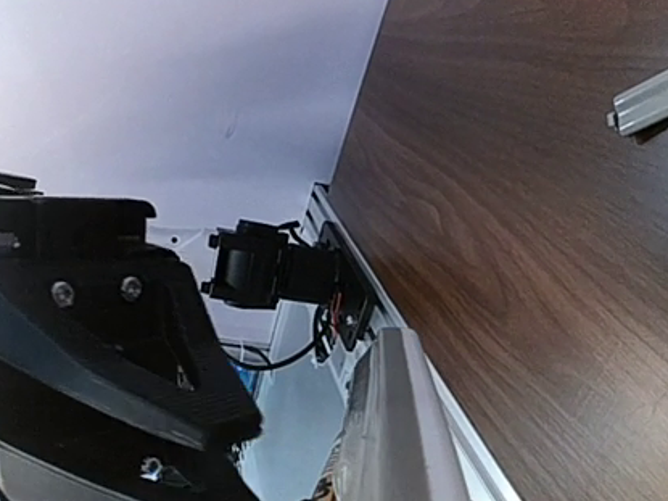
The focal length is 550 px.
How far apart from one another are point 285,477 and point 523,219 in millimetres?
528

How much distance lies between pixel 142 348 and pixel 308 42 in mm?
615

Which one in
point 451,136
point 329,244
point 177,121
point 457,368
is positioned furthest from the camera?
point 177,121

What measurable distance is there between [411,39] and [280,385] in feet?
1.660

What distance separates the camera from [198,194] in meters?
0.750

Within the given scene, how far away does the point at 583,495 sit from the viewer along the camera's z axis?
23.4 centimetres

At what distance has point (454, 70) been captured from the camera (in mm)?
441

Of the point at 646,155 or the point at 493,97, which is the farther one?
the point at 493,97

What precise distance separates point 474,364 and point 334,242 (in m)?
0.315

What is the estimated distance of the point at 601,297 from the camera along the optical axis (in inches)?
9.89

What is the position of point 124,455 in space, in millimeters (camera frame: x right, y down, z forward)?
(-61, 59, 144)

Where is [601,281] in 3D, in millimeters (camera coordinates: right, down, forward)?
(134, 16, 253)

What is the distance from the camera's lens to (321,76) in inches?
27.82

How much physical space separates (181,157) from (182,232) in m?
0.110

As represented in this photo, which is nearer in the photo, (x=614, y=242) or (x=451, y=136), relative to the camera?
(x=614, y=242)

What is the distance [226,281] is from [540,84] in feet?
1.136

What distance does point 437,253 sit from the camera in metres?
0.419

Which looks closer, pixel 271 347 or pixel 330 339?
pixel 330 339

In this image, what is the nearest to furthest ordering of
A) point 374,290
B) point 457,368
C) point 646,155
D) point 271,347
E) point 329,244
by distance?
1. point 646,155
2. point 457,368
3. point 374,290
4. point 329,244
5. point 271,347

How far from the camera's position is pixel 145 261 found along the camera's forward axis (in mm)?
157

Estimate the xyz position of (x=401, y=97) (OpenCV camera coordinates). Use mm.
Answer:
(68, -155, 538)

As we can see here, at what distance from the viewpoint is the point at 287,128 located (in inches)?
28.79

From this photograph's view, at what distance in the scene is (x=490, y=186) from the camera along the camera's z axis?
36.5 cm
